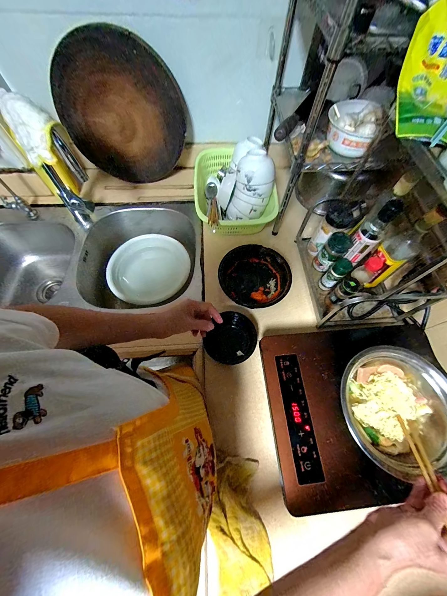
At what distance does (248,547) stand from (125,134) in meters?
1.060

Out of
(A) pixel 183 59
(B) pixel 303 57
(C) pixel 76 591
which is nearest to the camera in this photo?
(C) pixel 76 591

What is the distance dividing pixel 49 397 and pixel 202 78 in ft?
3.344

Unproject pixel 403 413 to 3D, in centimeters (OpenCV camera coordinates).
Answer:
(33.4, 21.5, 42.1)

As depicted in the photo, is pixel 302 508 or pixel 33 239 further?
pixel 33 239

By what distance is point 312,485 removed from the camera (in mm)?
403

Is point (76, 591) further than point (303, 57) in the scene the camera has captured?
No

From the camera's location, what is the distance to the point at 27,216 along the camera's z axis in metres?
0.761

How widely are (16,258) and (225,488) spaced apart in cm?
101.2

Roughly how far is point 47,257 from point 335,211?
39.48 inches

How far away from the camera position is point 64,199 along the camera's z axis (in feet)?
2.190

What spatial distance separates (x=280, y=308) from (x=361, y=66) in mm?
592

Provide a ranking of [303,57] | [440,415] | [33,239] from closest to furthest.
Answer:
[440,415], [303,57], [33,239]

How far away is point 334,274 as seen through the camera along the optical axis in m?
0.572

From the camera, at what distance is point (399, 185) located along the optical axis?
492 millimetres

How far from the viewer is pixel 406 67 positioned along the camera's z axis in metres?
0.335

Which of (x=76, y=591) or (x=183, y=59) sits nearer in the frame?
(x=76, y=591)

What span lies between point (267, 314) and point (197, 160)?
0.557m

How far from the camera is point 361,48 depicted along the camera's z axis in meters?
0.347

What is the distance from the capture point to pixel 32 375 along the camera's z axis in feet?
0.558

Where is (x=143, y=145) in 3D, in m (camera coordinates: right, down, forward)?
(-0.259, -0.497, 0.736)

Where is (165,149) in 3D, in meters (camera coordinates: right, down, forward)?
(-0.192, -0.497, 0.757)

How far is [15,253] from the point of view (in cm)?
82.8
